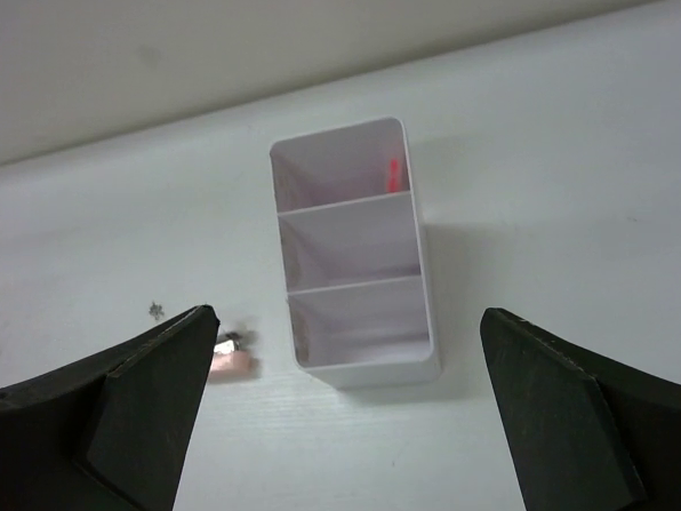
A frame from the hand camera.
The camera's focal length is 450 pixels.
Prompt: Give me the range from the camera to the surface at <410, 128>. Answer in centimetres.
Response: Roughly 45.7 centimetres.

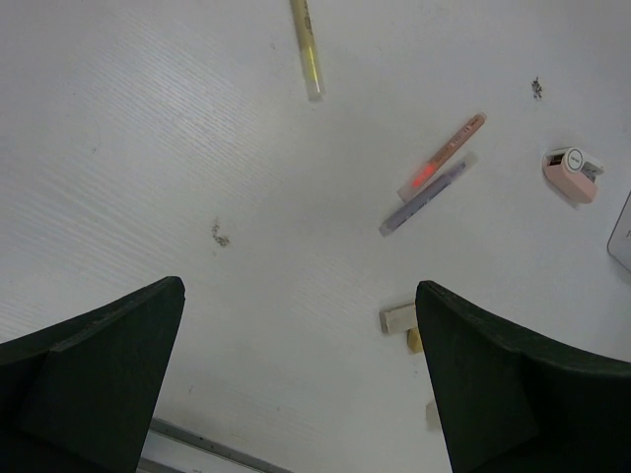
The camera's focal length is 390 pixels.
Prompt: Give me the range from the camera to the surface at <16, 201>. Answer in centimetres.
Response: Roughly 25.0 centimetres.

